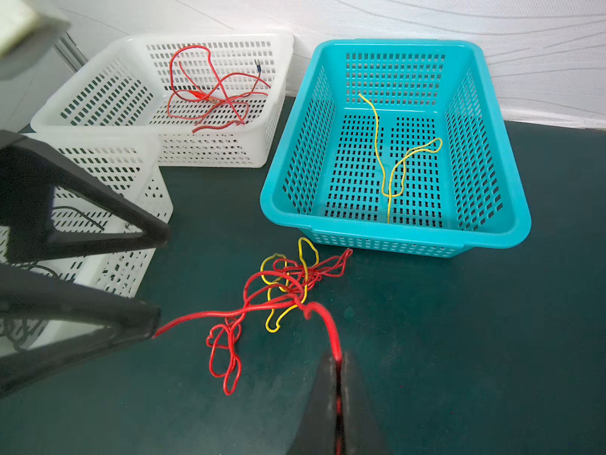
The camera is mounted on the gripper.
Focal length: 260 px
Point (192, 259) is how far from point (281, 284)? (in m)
0.14
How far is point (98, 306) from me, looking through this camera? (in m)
0.11
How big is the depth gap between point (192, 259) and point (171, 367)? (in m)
0.07
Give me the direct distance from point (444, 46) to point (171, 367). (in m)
0.55
